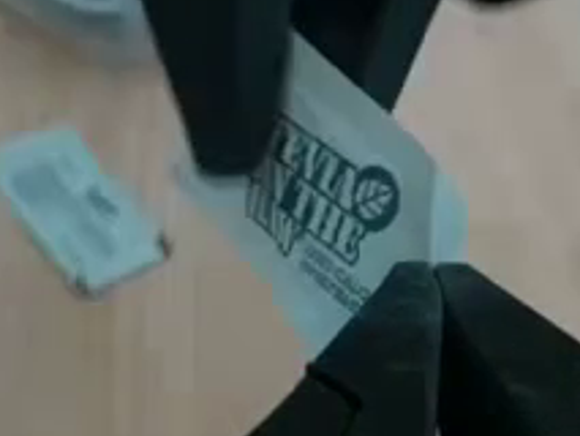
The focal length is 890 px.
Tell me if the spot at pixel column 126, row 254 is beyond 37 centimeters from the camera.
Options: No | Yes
No
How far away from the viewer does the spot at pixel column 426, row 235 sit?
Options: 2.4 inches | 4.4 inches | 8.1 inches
4.4 inches
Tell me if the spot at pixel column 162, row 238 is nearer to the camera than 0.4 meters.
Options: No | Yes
Yes
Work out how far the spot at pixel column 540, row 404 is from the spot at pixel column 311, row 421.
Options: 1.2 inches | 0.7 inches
0.7 inches
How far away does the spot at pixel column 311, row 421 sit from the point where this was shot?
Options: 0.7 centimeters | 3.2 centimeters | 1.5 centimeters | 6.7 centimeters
6.7 centimeters
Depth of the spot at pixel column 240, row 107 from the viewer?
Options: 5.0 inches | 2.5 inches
5.0 inches
